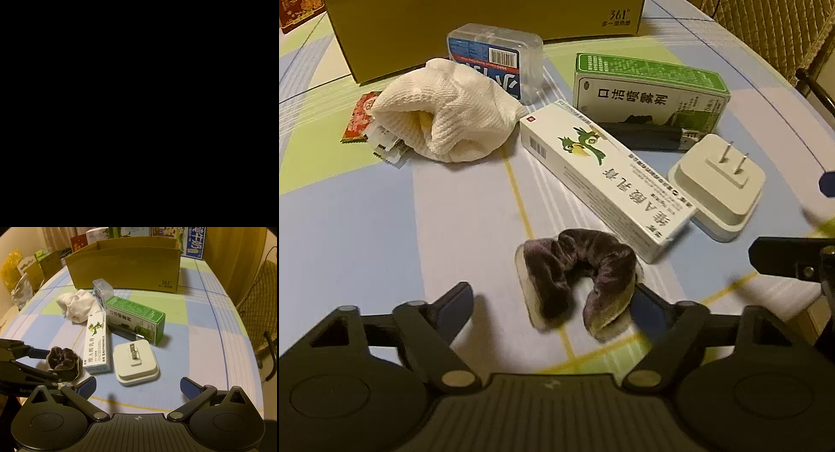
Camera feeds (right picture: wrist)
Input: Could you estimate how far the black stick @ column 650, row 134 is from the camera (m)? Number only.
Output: 0.224
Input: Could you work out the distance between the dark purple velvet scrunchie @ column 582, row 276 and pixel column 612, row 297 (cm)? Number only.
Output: 4.0
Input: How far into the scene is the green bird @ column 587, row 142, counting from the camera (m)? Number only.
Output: 0.201
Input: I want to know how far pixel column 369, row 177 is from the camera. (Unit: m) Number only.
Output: 0.216
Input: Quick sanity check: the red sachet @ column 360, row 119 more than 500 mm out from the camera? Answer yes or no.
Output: No
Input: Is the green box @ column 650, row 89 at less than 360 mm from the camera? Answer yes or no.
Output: Yes
